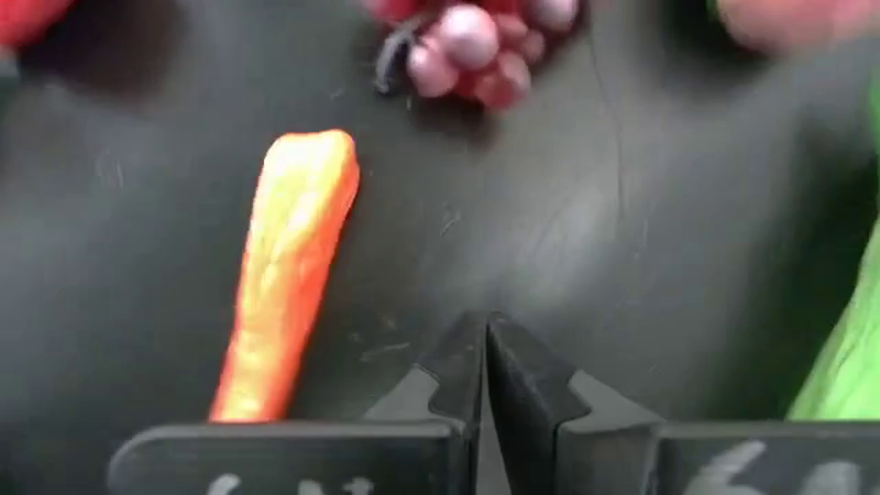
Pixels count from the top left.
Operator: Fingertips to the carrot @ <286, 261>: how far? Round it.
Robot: around 3 inches
